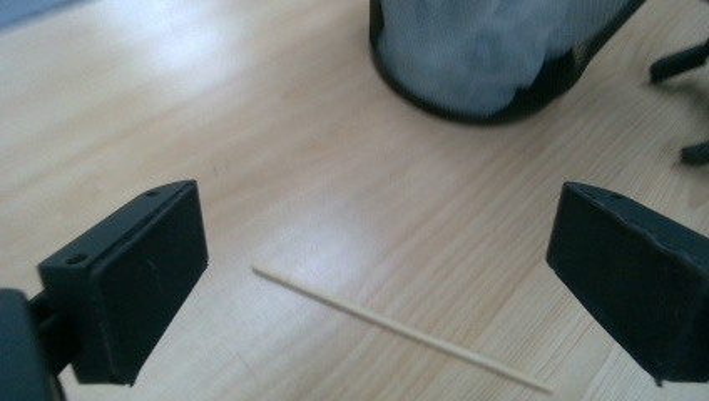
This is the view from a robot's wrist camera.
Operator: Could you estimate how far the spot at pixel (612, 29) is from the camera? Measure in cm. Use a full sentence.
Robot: In this image, the depth of the spot at pixel (612, 29) is roughly 25.8 centimeters.
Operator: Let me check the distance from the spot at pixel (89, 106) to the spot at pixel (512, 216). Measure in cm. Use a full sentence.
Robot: The real-world distance between the spot at pixel (89, 106) and the spot at pixel (512, 216) is approximately 34.4 centimeters.
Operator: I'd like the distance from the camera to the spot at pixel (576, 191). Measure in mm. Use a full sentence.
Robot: From the viewpoint of this photo, the spot at pixel (576, 191) is 86 millimeters away.
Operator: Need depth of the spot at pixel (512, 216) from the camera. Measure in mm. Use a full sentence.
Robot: From the viewpoint of this photo, the spot at pixel (512, 216) is 271 millimeters away.
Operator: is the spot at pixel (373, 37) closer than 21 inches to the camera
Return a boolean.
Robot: true
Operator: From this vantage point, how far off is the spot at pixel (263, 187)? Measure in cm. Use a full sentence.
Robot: The distance between the lens and the spot at pixel (263, 187) is 26.7 centimeters.
